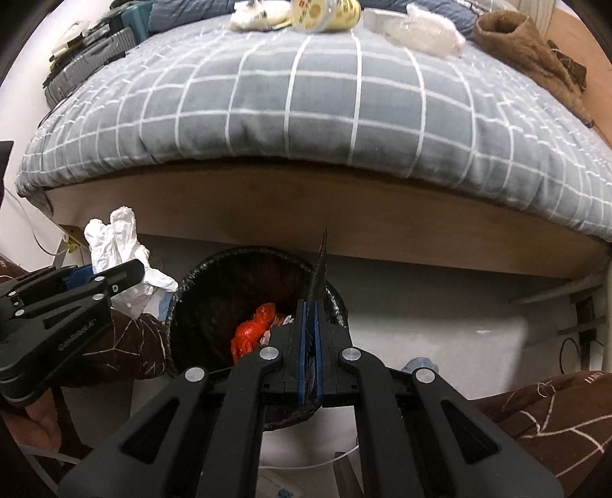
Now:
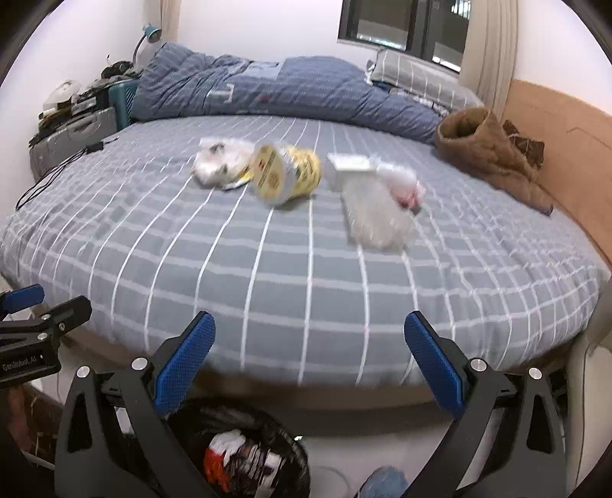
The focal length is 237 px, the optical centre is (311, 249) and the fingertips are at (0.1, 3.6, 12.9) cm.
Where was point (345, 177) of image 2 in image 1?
[385, 21]
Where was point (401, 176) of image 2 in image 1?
[440, 22]
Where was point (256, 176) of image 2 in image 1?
[296, 15]
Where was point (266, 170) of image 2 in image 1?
[307, 5]
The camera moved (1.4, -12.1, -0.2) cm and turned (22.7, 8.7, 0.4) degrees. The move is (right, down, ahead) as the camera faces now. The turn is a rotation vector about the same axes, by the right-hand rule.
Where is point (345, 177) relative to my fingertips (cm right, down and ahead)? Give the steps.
In image 1: (385, 21)
Lens distortion: too large to triangulate
Depth: about 34.0 cm
Right of the camera: about 5.1 cm
Down from the camera: about -10.8 cm
Offset = (right, down, depth) - fingertips = (5.1, -10.8, 34.0) - (0.1, 3.6, 12.9) = (5.0, -14.4, 21.1) cm
Between the fingers? no
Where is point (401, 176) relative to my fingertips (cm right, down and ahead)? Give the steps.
In image 1: (440, 22)
Lens distortion: too large to triangulate
Depth: about 31.6 cm
Right of the camera: about 13.0 cm
Down from the camera: about -10.7 cm
Offset = (right, down, depth) - fingertips = (13.0, -10.7, 31.6) - (0.1, 3.6, 12.9) = (12.9, -14.3, 18.7) cm
Between the fingers? no
